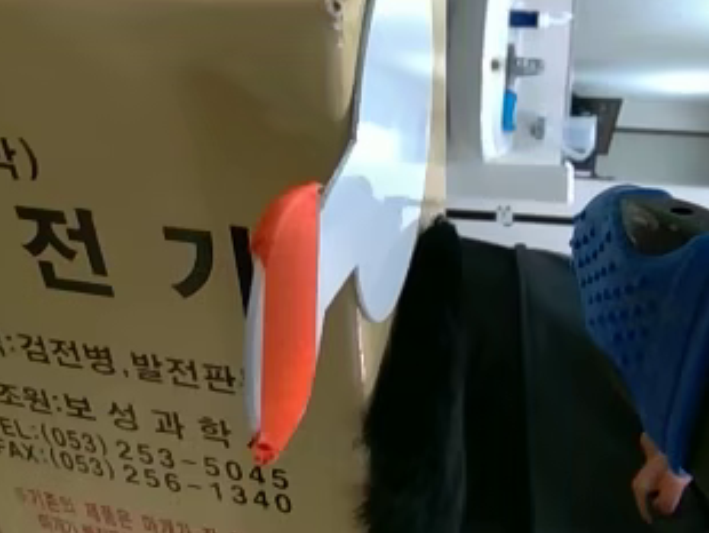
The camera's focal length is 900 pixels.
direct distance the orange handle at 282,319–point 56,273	0.080 meters
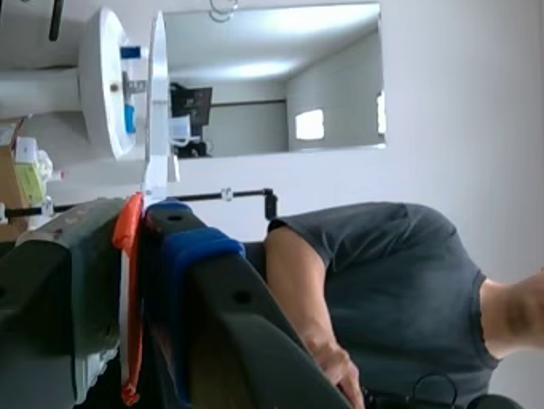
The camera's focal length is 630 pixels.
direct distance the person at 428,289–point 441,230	0.101 meters
